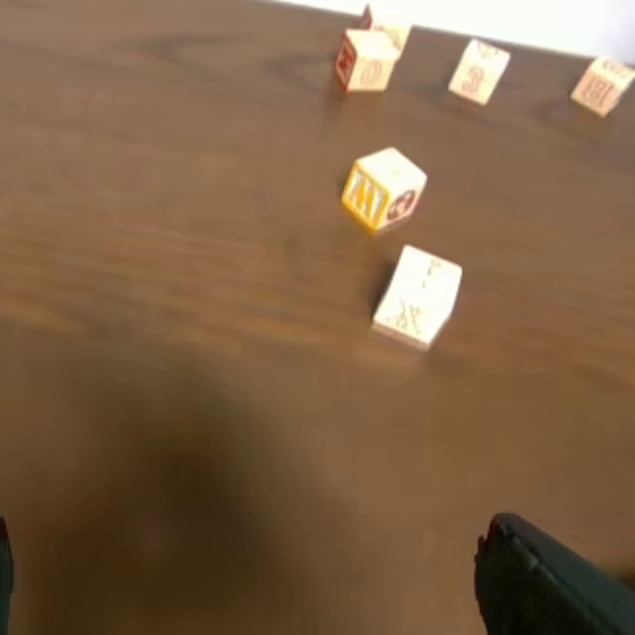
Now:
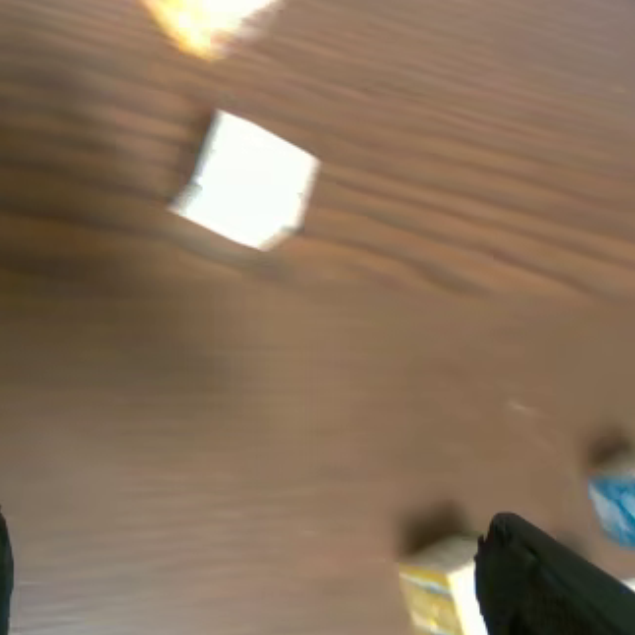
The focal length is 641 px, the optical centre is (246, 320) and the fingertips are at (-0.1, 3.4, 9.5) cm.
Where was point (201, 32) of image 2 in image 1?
[380, 214]
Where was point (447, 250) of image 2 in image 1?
[603, 358]
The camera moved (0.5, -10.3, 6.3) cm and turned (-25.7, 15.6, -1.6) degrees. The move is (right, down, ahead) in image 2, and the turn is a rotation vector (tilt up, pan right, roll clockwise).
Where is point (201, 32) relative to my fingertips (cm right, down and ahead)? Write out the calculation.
In image 1: (380, 214)
Lens distortion: small
With the camera's turn undone = (380, 214) rotated by (25.7, -15.6, 1.6) degrees = (217, -123)
Parallax in y = -123 - 32 = -155 px
Pixels from centre = -123 - 320 = -443 px
Depth = (focal length · move down - pixels from centre · move ahead) / parallax = (641 · (-10.3) - (-443) · 6.3) / (-155) = (-6602.3 - (-2790.9)) / (-155) = -3811.4 / (-155) = 24.6 cm
Right of the camera = (x - centre x) · depth / focal length = (201 - 246) · 24.6 / 641 = -1.7 cm
Down from the camera = (y - centre y) · depth / focal length = (32 - 320) · 24.6 / 641 = -11.1 cm
From the fingertips = (right, down, depth) - fingertips = (-1.7, -11.1, 24.6) - (-0.1, 3.4, 9.5) = (-1.6, -14.5, 15.1) cm
Between the fingers? no
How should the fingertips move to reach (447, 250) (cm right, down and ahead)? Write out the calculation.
In image 1: (603, 358)
Lens distortion: small
With the camera's turn undone = (603, 358) rotated by (25.7, -15.6, 1.6) degrees = (417, 75)
Parallax in y = 75 - 250 = -175 px
Pixels from centre = 75 - 320 = -245 px
Depth = (focal length · move down - pixels from centre · move ahead) / parallax = (641 · (-10.3) - (-245) · 6.3) / (-175) = (-6602.3 - (-1543.5)) / (-175) = -5058.8 / (-175) = 28.9 cm
Right of the camera = (x - centre x) · depth / focal length = (447 - 246) · 28.9 / 641 = 9.1 cm
Down from the camera = (y - centre y) · depth / focal length = (250 - 320) · 28.9 / 641 = -3.2 cm
From the fingertips = (right, down, depth) - fingertips = (9.1, -3.2, 28.9) - (-0.1, 3.4, 9.5) = (9.2, -6.6, 19.4) cm
Between the fingers? no
